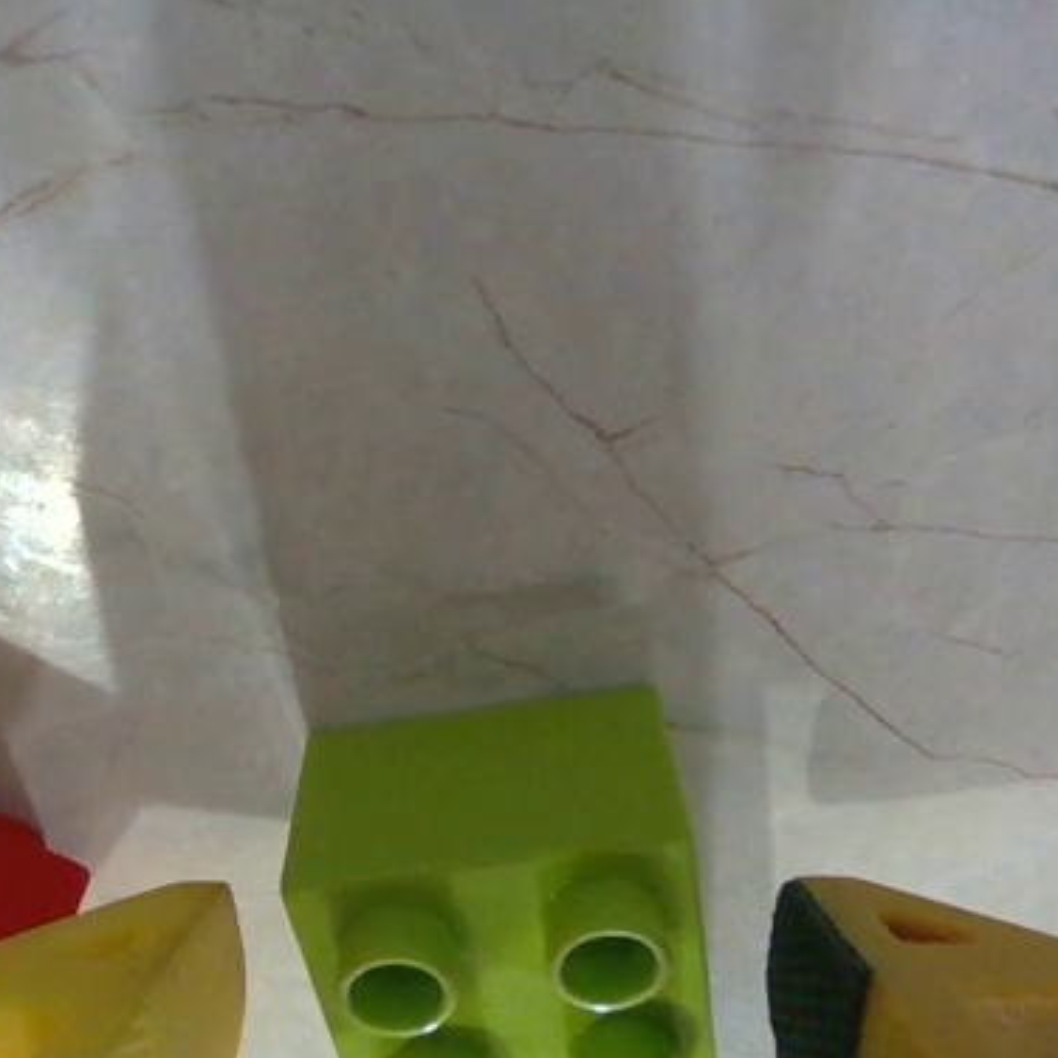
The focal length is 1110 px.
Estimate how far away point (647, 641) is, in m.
0.096
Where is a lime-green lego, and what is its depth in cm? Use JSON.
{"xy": [489, 864], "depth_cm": 8.3}
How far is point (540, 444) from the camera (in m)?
0.087
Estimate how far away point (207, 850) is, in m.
0.106
